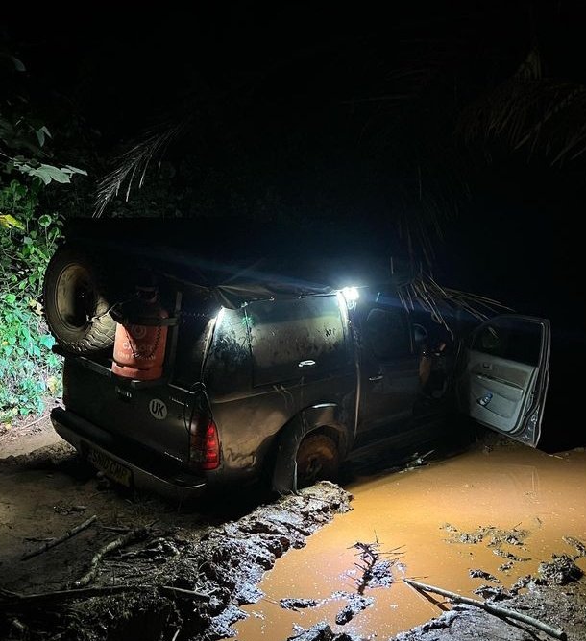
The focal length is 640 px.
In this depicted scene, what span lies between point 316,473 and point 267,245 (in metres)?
1.96

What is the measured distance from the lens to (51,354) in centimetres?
703

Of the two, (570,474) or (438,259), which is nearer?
(570,474)

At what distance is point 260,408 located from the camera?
15.2 ft

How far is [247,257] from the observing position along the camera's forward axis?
493 cm

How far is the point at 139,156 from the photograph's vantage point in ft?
20.4

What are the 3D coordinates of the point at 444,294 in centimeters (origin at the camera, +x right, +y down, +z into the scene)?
(143, -25, 603)

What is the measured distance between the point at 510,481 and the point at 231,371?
3.00 meters

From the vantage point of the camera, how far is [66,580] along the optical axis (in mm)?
3722

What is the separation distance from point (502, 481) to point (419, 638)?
2738mm

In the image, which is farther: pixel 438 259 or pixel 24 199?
pixel 438 259

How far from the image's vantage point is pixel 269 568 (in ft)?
13.7

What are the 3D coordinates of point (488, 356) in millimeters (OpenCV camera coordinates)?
(1874, 345, 6098)

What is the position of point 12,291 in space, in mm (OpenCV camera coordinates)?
(-2946, -308, 6758)

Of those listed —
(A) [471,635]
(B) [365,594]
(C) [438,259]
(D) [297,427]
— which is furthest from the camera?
(C) [438,259]

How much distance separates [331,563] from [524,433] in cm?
247

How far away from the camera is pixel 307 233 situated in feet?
21.5

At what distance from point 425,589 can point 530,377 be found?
244 centimetres

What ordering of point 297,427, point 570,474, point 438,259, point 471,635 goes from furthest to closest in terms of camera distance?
point 438,259 → point 570,474 → point 297,427 → point 471,635

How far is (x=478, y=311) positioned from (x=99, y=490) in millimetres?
4231

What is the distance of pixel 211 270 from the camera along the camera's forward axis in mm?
4630

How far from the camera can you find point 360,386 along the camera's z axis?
537 cm

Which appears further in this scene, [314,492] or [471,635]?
[314,492]
